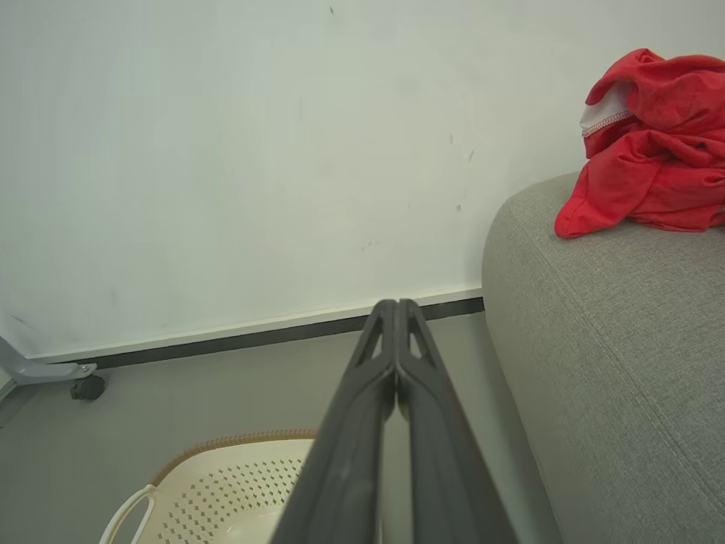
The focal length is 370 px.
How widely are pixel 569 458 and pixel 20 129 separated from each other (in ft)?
3.121

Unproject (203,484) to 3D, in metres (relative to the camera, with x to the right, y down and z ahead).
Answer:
(-0.225, 0.300, 0.515)

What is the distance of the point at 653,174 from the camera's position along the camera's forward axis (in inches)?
11.46

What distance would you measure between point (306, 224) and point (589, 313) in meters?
0.543

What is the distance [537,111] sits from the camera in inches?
22.84

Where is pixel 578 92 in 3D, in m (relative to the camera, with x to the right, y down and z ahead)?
(0.343, -0.289, 0.558)

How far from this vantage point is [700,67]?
266mm

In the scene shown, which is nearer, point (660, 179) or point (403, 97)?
point (660, 179)

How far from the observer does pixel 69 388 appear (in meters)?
0.927

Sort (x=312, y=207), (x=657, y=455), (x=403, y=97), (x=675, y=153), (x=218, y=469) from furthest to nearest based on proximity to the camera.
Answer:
(x=312, y=207), (x=403, y=97), (x=218, y=469), (x=675, y=153), (x=657, y=455)

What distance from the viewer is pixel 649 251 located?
0.959 feet

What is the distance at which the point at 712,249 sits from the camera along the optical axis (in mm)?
264

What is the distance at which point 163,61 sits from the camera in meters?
0.612

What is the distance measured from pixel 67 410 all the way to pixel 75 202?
1.560 feet

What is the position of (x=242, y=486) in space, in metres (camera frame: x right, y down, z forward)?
(-0.177, 0.318, 0.534)

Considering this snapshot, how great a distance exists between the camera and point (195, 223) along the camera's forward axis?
29.29 inches

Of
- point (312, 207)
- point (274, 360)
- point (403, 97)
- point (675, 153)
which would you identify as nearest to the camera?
point (675, 153)

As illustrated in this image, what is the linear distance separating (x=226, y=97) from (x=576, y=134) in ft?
1.887

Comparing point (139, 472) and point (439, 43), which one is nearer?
point (439, 43)

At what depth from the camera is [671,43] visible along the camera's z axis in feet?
1.662

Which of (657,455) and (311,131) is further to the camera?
(311,131)

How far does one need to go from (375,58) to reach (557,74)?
0.284 metres

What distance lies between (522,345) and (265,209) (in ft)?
1.719
